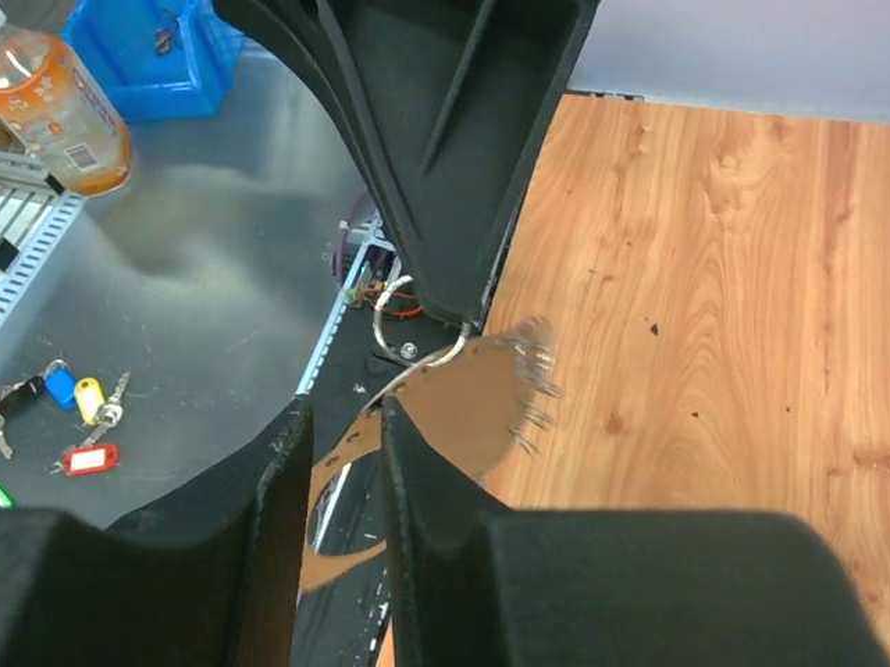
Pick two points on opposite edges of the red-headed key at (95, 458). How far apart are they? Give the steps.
Real span ~ 5.2 cm
Opposite edges: (61, 465), (119, 454)
Span in pixels = sqrt((119 - 61)**2 + (465 - 454)**2) = 59 px
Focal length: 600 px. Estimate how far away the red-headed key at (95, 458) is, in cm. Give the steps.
Depth = focal length * real span / span in pixels = 600 * 5.2 / 59 = 52.9 cm
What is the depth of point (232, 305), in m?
0.563
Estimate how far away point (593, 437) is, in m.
0.444
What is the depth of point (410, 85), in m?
0.145
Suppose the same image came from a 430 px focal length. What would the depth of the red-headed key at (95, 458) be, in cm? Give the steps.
Depth = focal length * real span / span in pixels = 430 * 5.2 / 59 = 37.9 cm
